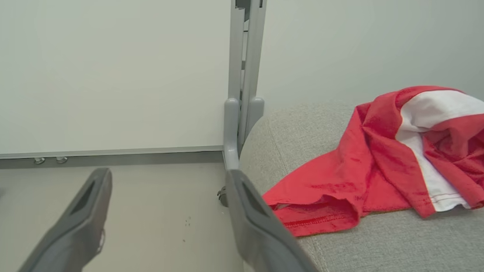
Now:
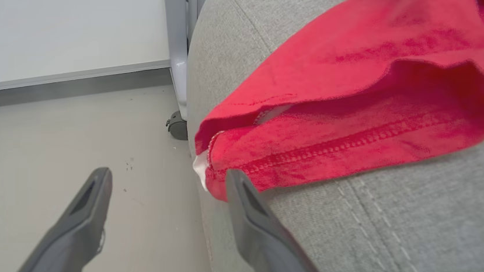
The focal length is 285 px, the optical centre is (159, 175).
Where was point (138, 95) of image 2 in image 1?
[195, 168]
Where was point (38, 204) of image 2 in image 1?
[119, 242]
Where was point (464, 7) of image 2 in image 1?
[359, 173]
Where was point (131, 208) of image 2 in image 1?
[187, 253]
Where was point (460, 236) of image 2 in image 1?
[345, 259]
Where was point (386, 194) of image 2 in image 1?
[323, 243]
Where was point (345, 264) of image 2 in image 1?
hidden
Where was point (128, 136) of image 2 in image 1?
[187, 199]
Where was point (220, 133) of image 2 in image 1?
hidden
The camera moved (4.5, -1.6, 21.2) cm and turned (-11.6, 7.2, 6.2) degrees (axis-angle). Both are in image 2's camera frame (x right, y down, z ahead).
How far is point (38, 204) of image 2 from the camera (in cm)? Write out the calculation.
Same point in image 1: (119, 242)
Lens distortion: small
Without the rotation = (119, 242) rotated by (11.6, -7.2, -6.2) degrees = (88, 190)
Parallax in x = 88 - 38 = 50 px
Pixels from centre = 88 - 159 = -71 px
Depth = (focal length * move right - pixels from centre * move ahead) / parallax = (285 * 4.5 - (-71) * 21.2) / 50 = (1282.5 - (-1505.2)) / 50 = 2787.7 / 50 = 55.8 cm
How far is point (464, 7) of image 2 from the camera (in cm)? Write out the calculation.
Same point in image 1: (359, 173)
Lens distortion: too large to triangulate
Depth ≈ 11.2 cm
